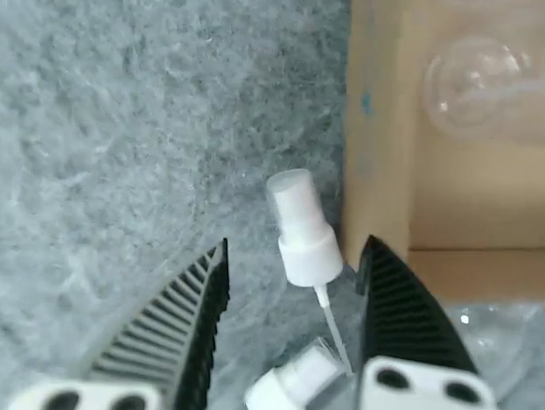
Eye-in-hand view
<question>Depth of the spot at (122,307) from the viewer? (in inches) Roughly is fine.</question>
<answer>6 in</answer>
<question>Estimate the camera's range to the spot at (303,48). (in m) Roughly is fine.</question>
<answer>0.14 m</answer>
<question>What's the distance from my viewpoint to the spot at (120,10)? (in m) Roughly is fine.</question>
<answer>0.14 m</answer>
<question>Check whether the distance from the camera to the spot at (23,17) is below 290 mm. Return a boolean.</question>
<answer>true</answer>
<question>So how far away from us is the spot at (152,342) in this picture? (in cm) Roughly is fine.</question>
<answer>9 cm</answer>
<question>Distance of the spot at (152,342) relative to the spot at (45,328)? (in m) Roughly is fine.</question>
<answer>0.10 m</answer>
